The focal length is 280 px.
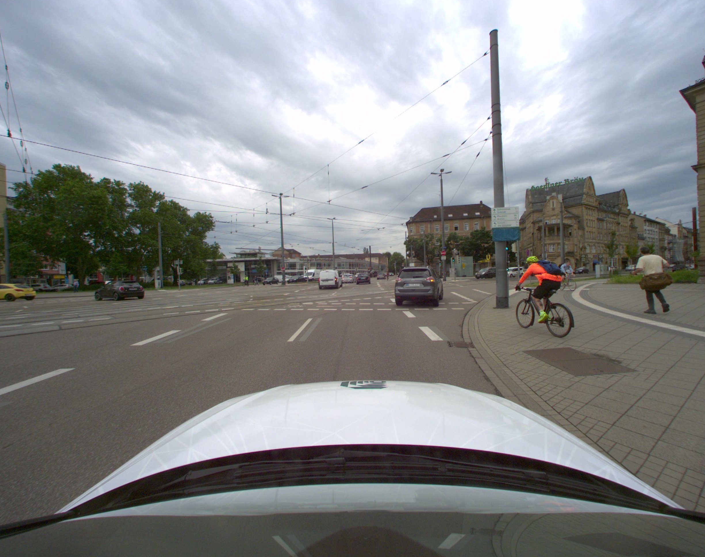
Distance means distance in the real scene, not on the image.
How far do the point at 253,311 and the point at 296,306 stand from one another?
2014mm

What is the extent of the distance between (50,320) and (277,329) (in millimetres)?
8683

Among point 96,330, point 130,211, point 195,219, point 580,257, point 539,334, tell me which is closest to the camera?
point 539,334

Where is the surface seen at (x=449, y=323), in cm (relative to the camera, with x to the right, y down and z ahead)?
(278, 127, 791)

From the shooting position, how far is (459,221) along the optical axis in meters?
75.0

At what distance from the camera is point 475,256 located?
66.7m

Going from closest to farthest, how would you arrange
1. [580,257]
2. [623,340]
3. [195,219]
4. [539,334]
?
[623,340] → [539,334] → [195,219] → [580,257]

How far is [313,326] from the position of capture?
25.9 feet

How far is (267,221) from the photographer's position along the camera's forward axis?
2174cm

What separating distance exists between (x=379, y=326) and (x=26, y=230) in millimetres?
58815

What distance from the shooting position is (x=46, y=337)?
7087mm

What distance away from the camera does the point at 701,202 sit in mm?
14915

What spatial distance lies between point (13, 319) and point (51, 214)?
47491 millimetres

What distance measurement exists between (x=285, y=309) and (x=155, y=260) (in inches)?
2099

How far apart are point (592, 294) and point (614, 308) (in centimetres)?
518

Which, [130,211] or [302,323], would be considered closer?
[302,323]

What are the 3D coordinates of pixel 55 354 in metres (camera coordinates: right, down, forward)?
(-5.69, 1.43, 5.53)

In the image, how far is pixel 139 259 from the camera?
180 feet

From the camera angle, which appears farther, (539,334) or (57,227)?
(57,227)

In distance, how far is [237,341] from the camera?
20.6 ft

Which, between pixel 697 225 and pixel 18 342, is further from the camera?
pixel 697 225

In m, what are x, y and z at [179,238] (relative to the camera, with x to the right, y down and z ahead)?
(-38.40, -8.74, 63.02)

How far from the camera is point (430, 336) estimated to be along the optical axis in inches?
250
